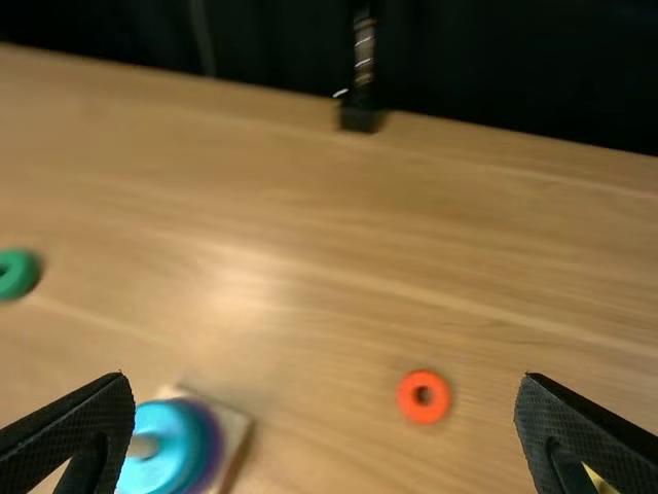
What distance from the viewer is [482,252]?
0.405m

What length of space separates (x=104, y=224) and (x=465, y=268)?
401mm

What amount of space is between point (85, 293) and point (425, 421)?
359mm

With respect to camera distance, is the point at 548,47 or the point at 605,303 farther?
the point at 548,47

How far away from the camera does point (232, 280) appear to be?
1.351ft

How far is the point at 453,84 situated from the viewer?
57.5cm

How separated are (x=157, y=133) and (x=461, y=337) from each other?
0.440 m

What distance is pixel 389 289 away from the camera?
39.5 centimetres

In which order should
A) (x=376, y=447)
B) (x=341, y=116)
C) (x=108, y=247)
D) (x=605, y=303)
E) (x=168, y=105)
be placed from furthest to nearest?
1. (x=168, y=105)
2. (x=341, y=116)
3. (x=108, y=247)
4. (x=605, y=303)
5. (x=376, y=447)

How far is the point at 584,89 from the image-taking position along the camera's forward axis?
0.510m

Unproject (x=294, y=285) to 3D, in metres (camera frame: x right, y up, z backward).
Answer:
(-0.028, -0.037, -0.404)

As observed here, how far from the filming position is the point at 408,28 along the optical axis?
0.533 metres

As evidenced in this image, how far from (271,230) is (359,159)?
0.135m

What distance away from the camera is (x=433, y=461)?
323mm

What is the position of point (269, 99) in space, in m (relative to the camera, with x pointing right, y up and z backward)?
(-0.070, 0.199, -0.529)

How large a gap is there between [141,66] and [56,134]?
0.179 m

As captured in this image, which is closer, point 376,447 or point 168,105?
point 376,447

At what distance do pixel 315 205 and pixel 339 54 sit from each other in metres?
0.216

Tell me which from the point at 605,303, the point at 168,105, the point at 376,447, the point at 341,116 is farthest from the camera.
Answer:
the point at 168,105

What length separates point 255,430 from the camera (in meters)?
0.344

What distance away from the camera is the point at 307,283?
40.4 centimetres

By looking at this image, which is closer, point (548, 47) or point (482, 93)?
point (548, 47)

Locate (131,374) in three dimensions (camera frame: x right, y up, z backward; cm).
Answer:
(-18.1, -11.9, -37.5)
